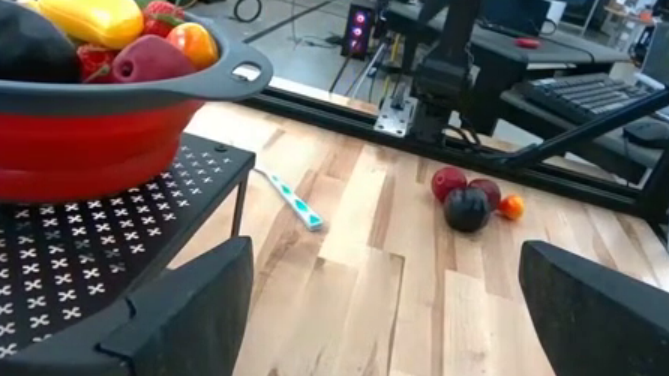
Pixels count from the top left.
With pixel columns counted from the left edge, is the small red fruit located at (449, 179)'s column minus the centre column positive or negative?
positive

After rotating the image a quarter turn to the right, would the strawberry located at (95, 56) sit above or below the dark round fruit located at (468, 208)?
above

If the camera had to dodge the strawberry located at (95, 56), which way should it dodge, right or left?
right

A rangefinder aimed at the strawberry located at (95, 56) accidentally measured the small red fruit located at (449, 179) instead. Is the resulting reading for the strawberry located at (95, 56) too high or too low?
too high

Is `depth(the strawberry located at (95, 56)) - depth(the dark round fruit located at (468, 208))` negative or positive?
negative

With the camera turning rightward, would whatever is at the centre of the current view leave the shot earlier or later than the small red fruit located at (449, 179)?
earlier

